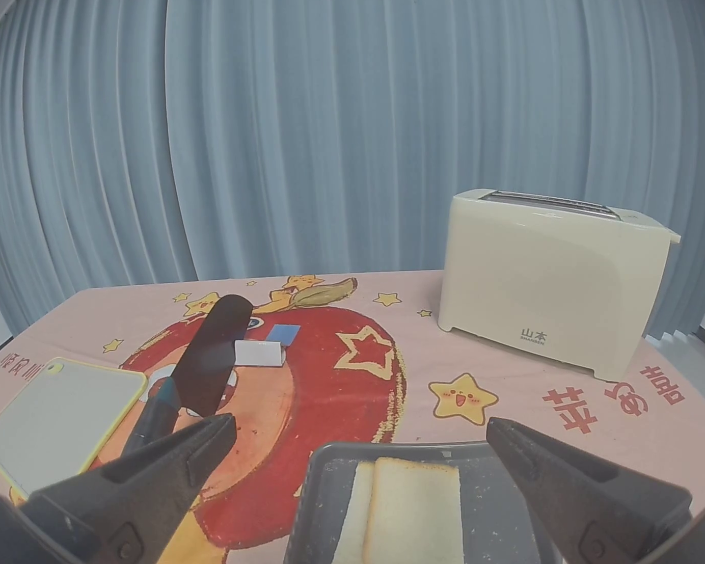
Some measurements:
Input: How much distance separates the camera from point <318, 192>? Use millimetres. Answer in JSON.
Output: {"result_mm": 904}
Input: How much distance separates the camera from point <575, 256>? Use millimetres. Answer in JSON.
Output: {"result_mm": 189}
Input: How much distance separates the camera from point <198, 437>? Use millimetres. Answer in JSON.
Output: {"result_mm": 69}
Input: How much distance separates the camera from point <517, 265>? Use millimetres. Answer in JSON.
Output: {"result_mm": 227}
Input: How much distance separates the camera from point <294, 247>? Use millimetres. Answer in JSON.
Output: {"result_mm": 997}
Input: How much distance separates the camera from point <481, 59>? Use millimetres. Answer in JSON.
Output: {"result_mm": 664}
